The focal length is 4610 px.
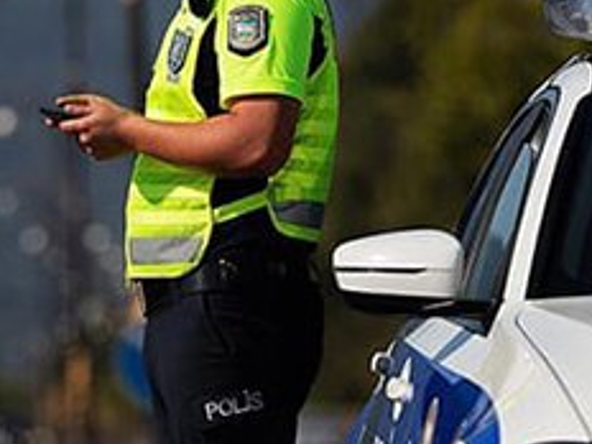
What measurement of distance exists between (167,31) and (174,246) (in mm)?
451

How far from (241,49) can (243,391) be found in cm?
67

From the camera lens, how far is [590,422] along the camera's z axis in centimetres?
744

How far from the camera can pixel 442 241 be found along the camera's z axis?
29.5 ft

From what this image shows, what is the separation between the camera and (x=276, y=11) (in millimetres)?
9039

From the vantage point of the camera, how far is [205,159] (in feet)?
29.3

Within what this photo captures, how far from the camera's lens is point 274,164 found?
8.99 m

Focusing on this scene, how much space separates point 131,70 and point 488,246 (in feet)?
121

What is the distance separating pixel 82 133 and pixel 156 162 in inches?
6.3

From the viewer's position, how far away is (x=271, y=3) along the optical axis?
9039 millimetres

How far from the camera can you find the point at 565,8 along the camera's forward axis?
9.40m

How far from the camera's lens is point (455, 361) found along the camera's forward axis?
28.5 feet

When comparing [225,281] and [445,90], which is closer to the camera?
[225,281]

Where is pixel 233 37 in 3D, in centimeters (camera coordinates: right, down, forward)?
(-12, -36, 903)

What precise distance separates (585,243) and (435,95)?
232 feet

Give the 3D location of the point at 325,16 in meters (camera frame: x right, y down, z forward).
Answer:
(0.06, -0.41, 9.22)

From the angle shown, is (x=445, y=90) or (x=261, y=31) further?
(x=445, y=90)

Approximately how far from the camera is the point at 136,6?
46496 mm

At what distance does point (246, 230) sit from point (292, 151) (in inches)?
8.0

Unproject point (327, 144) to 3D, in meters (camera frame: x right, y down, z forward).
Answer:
(0.06, -0.16, 9.24)
